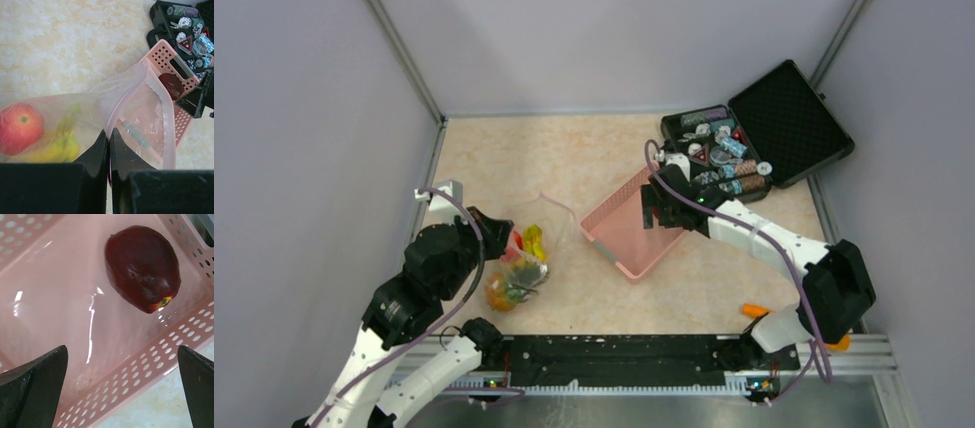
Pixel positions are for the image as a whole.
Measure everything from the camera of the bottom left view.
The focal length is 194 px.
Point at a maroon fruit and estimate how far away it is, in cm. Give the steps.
Pixel: (142, 267)
Edge pixels: (124, 229), (162, 306)
Size in pixels = √((162 − 124)² + (306 − 229)²) = 86 px
Real size ≈ 8.2 cm
Distance = focal length × real size ÷ size in pixels = 194 × 8.2 ÷ 86 = 18.5 cm
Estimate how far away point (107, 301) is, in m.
0.25
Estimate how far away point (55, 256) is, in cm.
24.0
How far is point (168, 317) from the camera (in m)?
0.26
